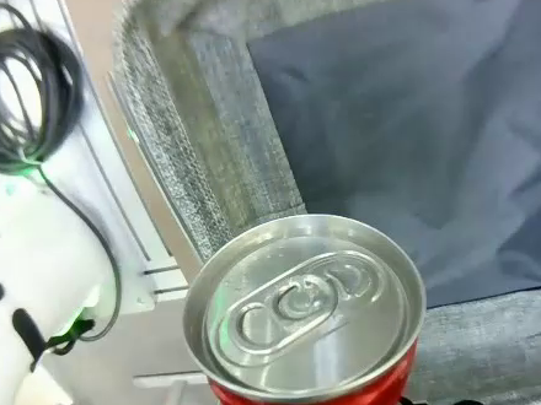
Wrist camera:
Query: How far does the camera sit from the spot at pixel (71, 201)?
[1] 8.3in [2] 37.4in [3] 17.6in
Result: 3
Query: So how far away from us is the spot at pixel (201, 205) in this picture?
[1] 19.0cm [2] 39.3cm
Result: 1
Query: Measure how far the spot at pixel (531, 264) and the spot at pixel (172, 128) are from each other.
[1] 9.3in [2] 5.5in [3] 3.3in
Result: 1
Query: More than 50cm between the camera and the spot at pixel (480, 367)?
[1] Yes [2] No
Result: 2
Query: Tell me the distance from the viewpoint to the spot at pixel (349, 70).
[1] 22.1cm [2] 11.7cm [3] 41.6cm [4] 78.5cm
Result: 1
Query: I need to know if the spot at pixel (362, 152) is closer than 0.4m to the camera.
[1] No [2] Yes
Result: 2
